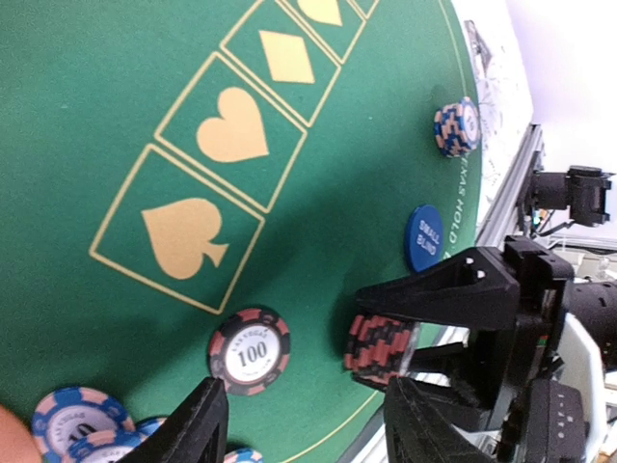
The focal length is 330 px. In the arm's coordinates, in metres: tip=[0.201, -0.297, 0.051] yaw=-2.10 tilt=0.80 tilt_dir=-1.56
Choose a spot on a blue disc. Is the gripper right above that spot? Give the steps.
Blue disc: at (425, 226)
Where the gripper would land: (238, 349)
Error right in the image ≈ 0.141 m
Error up in the image ≈ 0.044 m
Image right, in the arm's axes = (cos(yaw), sin(yaw)) = (cos(-2.10), sin(-2.10)) = (-0.505, -0.863)
Image up, in the arm's axes = (-sin(yaw), cos(yaw)) = (0.863, -0.505)
Move = error right × image right + error up × image up = 0.141 × (-0.505, -0.863) + 0.044 × (0.863, -0.505) = (-0.033, -0.144) m
Target = tip + move = (0.201, -0.297) + (-0.033, -0.144) = (0.168, -0.441) m
Length of the move = √((-0.033)² + (-0.144)²) = 0.148 m
Lined up (within 0.02 m)? 0.148 ≥ 0.02, so no
